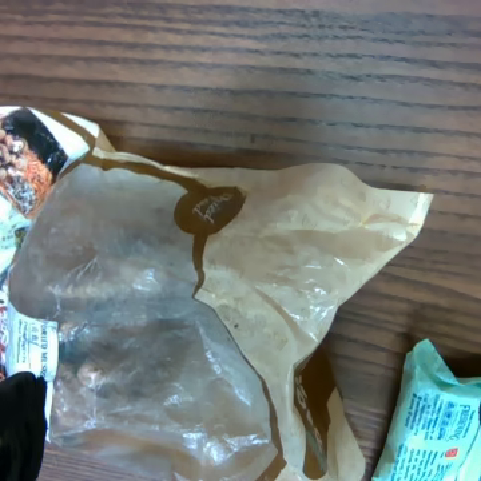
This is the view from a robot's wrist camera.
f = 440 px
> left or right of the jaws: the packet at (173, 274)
left
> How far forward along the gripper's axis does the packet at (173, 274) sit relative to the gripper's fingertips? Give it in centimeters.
5.0
